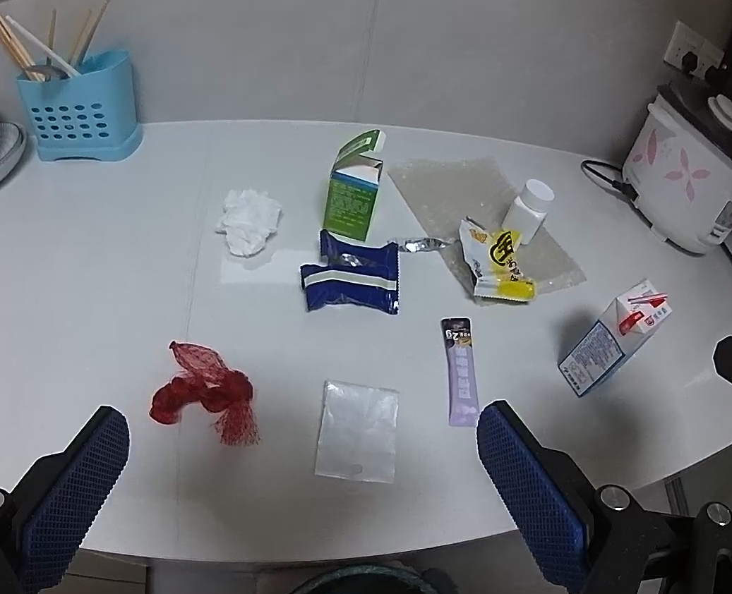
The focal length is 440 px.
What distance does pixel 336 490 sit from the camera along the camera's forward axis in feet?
0.96

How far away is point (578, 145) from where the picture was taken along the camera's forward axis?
2.252ft

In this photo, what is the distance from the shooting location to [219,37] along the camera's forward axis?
46.2cm

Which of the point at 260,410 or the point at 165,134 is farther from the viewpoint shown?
the point at 165,134

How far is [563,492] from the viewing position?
7.4cm

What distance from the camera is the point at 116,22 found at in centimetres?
40.4

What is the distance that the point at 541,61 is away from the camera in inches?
21.62

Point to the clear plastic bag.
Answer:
(355,428)

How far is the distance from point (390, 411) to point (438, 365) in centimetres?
6.5

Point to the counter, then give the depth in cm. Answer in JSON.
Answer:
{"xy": [23, 289], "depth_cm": 33.5}

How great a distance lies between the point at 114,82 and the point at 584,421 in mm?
626

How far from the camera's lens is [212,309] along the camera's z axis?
0.37 metres

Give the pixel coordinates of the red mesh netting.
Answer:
[207, 391]

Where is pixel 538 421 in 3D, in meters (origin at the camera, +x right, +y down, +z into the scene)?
(0.158, 0.110, 0.358)

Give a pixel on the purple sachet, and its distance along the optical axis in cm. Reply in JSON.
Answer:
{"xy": [460, 370], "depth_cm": 36.9}

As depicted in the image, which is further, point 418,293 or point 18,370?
point 418,293

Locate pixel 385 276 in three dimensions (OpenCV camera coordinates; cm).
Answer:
(1.8, -1.8, 40.2)

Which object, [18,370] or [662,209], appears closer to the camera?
[18,370]

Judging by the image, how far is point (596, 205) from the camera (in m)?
0.61

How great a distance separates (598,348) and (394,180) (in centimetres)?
31.2

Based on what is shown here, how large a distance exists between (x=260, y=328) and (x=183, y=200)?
19.5 centimetres
